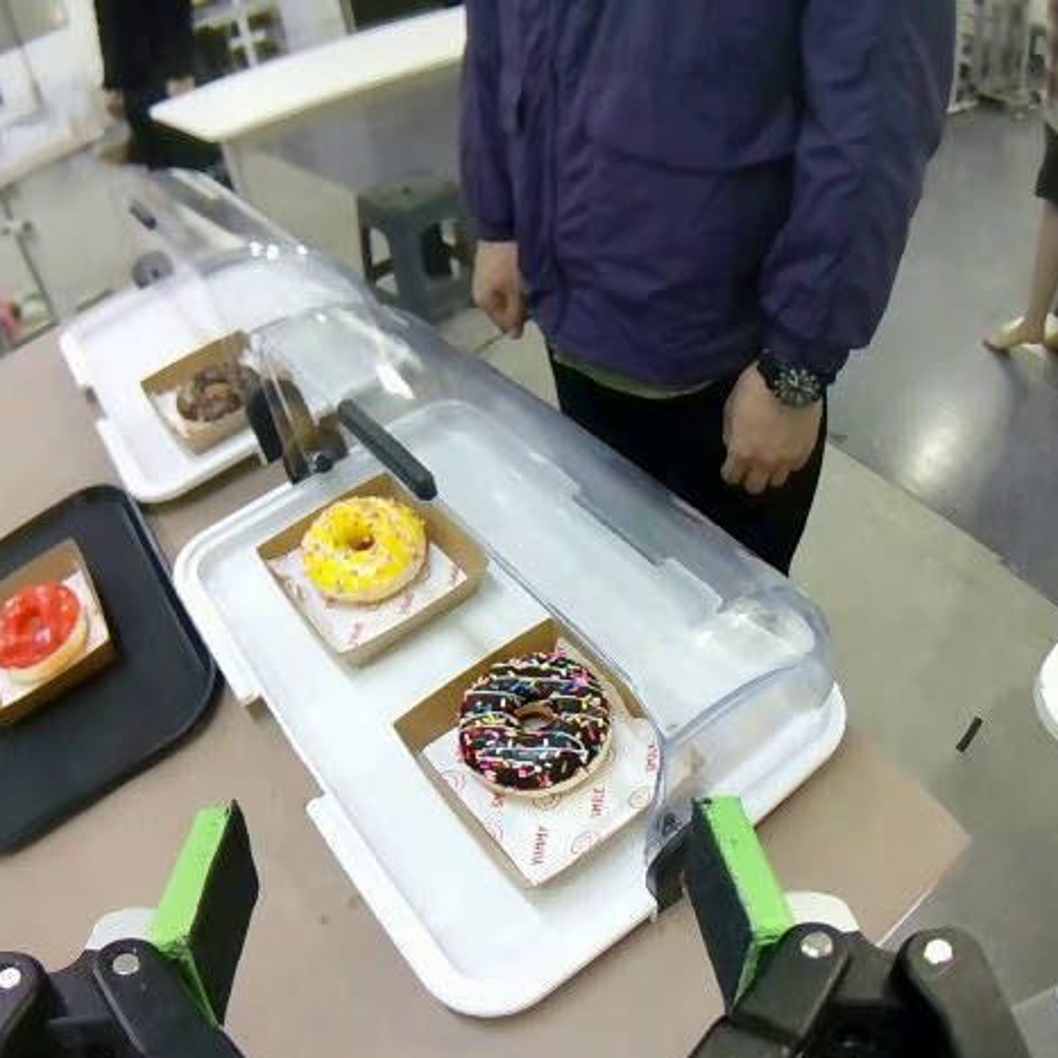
Please say whether the yellow donut near x=363, y=544 is too wide for gripper fingers that open to 20 centimetres. (yes/no) -> no
To move the sprinkled donut near x=533, y=714 onto the spot where the black tray near x=10, y=782 is, which way and how far in camera left/right, up/down and forward/back? No need to be exact. -> 40 centimetres to the left; 8 centimetres down; 5 centimetres forward
With the yellow donut near x=363, y=544 as the fixed target, is the black tray near x=10, y=782 moved down or up in the image? -> up
Which side of the image would the sprinkled donut near x=533, y=714 move toward on its way to the yellow donut near x=363, y=544, the left or the right? -> left
If the gripper fingers can only open to 20 centimetres, is the sprinkled donut near x=533, y=714 too wide to fit between them? (yes/no) -> no
